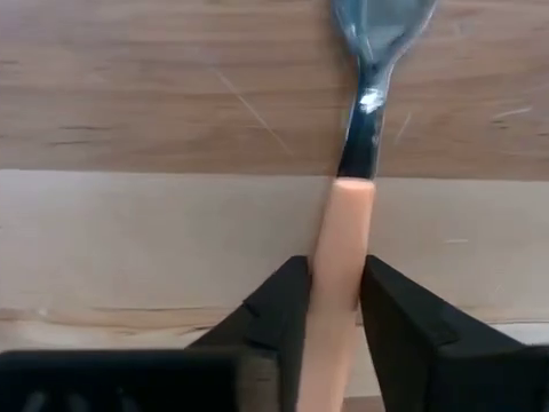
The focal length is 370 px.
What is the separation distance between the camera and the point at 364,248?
3.89 inches

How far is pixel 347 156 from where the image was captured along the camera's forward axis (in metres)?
0.090

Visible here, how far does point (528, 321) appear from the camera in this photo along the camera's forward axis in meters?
0.119

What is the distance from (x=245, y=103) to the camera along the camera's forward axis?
8.7 cm

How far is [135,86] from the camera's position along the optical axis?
0.085 metres

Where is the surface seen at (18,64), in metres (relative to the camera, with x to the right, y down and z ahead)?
(-0.054, -0.030, 0.082)

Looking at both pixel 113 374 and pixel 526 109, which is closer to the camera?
pixel 113 374

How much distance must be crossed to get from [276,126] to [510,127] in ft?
0.195

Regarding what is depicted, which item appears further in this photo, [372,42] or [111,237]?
[111,237]

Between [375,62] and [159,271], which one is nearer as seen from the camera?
[375,62]

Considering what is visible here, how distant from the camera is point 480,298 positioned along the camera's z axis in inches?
4.46

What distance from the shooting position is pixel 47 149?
0.297ft

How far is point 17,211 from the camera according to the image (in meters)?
0.097

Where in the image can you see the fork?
(342, 247)

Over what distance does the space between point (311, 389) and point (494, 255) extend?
0.232ft

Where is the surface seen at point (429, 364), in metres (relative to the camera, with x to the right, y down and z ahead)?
(0.026, 0.026, 0.059)

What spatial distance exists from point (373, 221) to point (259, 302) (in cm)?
4.2

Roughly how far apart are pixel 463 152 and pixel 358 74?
35 millimetres
